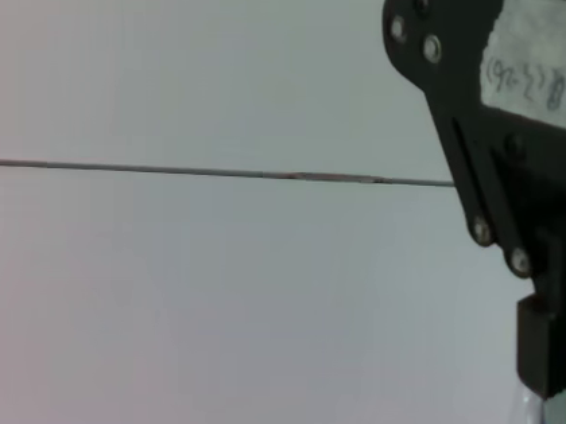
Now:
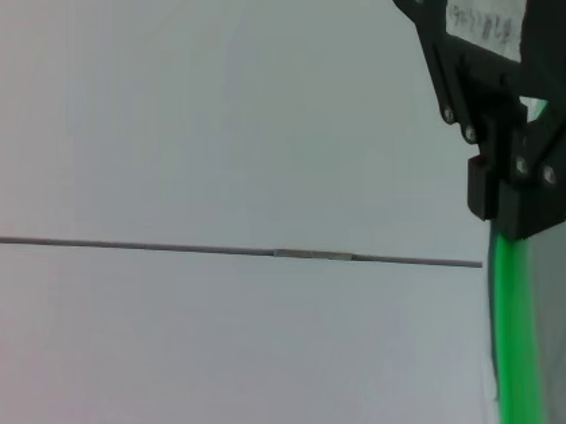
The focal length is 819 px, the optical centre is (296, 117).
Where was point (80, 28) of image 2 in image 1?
out of view
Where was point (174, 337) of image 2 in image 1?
[199, 258]
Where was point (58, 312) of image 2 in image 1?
[83, 235]
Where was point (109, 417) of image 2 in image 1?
[137, 337]
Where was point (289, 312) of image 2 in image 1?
[314, 234]
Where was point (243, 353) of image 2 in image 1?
[268, 274]
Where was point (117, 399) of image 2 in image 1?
[145, 318]
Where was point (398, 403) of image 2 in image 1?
[424, 322]
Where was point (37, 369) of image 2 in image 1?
[64, 290]
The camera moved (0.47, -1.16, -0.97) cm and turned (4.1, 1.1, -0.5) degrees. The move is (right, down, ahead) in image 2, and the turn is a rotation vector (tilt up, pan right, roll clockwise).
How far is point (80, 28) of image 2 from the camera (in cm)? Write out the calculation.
Same point in image 1: out of view, so can't triangulate
Depth ≈ 47.0 cm
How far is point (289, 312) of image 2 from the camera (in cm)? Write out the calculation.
Same point in image 1: (314, 234)
Lens distortion: small
With the camera's turn undone = (314, 234) rotated by (-4.1, -1.1, 0.5) degrees = (297, 295)
Parallax in y = 295 - 312 = -17 px
Pixels from centre = 295 - 117 = 178 px
Depth = (focal length · move down - pixels from centre · move ahead) / parallax = (819 · (-1.16) - 178 · (-0.97)) / (-17) = (-950.04 - (-172.66)) / (-17) = -777.38 / (-17) = 45.7 cm
